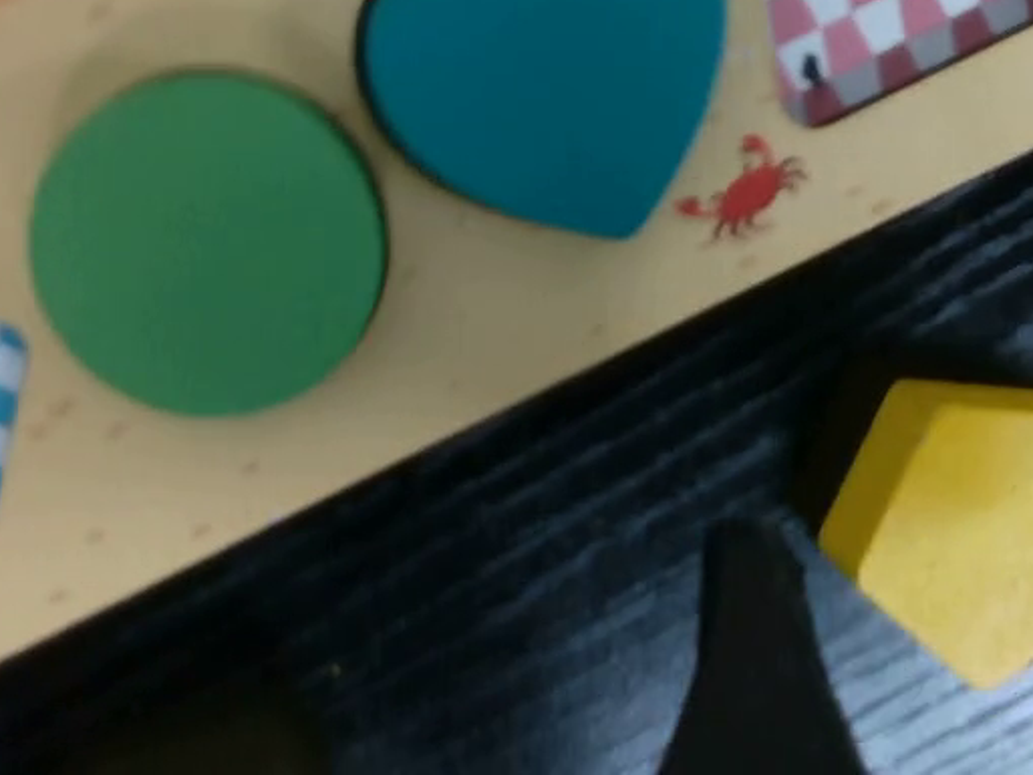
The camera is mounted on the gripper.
To pick up the green circle, how wide is it across? Report lengths in centimetres. Answer in a sentence. To fit around the green circle, the fingers should spread 3.5 cm.
Give the depth of the teal heart relative to the camera. Report lengths in centimetres. Answer in a sentence. Relative to the camera, the teal heart sits at a depth of 12.5 cm.
From this vantage point, how far off is the pentagon? Report lengths in centimetres. Answer in a sentence. The range from the camera to the pentagon is 14.4 cm.
